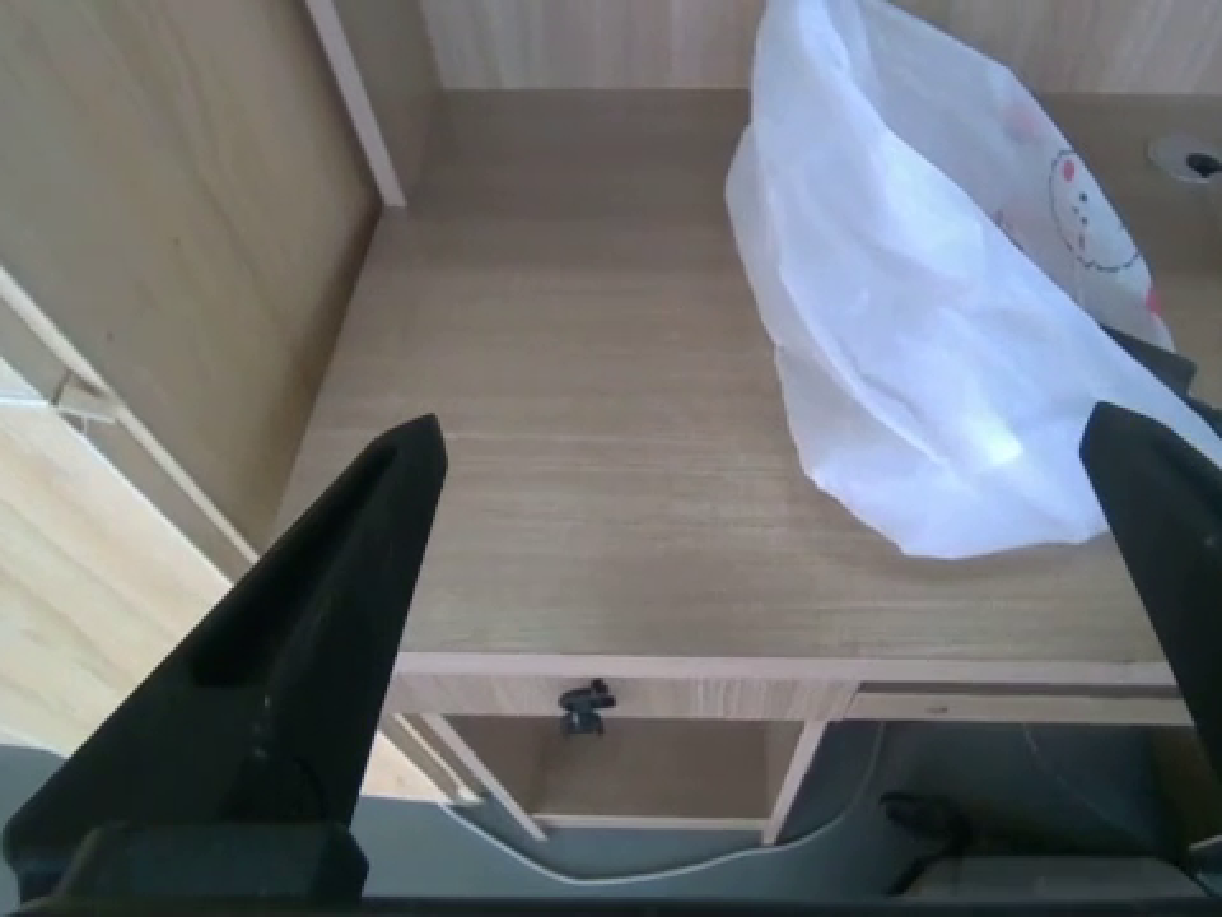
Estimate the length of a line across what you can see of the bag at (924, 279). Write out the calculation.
Real size ≈ 20.7 cm
Opposite edges: (774, 361), (1098, 185)
Apparent size = √((1098 − 774)² + (361 − 185)²) = 369 px
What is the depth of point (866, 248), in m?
0.407
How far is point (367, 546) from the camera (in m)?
0.102
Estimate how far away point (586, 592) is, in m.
0.421
